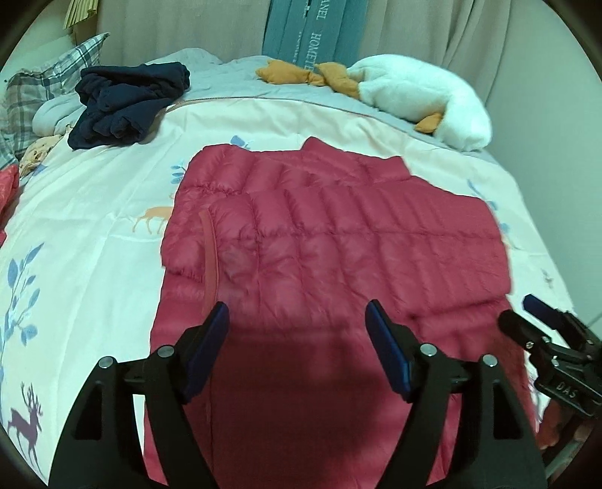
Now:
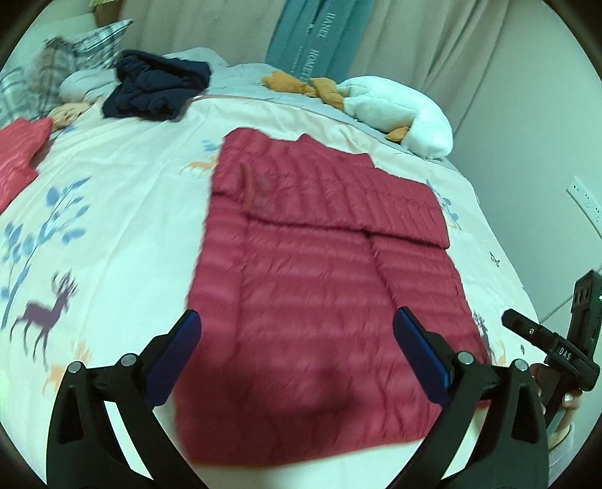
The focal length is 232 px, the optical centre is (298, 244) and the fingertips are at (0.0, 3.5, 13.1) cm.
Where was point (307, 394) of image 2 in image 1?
out of view
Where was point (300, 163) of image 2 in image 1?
[300, 202]
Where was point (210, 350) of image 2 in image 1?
out of view
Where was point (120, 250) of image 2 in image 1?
[67, 367]
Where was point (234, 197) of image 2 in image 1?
[196, 277]
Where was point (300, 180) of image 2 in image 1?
[299, 241]
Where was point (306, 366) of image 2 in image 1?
out of view
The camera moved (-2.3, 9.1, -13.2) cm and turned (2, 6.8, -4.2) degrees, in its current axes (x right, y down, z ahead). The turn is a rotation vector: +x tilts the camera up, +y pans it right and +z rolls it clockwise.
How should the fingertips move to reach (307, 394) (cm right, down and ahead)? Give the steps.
In image 1: out of view, so can't triangulate
Estimated depth ≈ 15.1 cm
Right of the camera ≈ 0.7 cm
Down from the camera ≈ 11.5 cm
From the fingertips = (right, down, depth) - fingertips = (0.7, 11.5, 15.1) - (0.0, 3.5, 13.1) = (0.7, 8.0, 2.0) cm
If I closed now, would that point be between the fingertips? no
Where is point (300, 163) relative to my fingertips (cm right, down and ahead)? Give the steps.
In image 1: (300, 202)
Lens distortion: too large to triangulate
Estimated depth ≈ 33.6 cm
Right of the camera ≈ 0.4 cm
Down from the camera ≈ -12.2 cm
From the fingertips = (right, down, depth) - fingertips = (0.4, -12.2, 33.6) - (0.0, 3.5, 13.1) = (0.4, -15.7, 20.5) cm
If I closed now, would that point be between the fingertips? no
